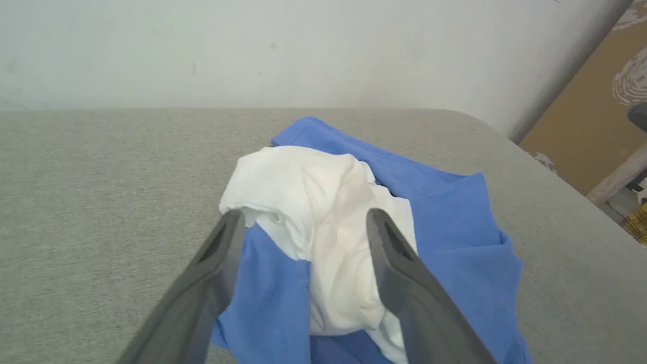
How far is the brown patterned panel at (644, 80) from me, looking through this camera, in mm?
Approx. 729 mm
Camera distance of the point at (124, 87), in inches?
Approx. 18.3 in
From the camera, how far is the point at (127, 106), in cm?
Approx. 48.7 cm
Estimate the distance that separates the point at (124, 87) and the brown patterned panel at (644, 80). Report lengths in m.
Approx. 1.120 m
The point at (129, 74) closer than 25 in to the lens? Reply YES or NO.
YES
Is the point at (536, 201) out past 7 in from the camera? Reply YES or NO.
YES
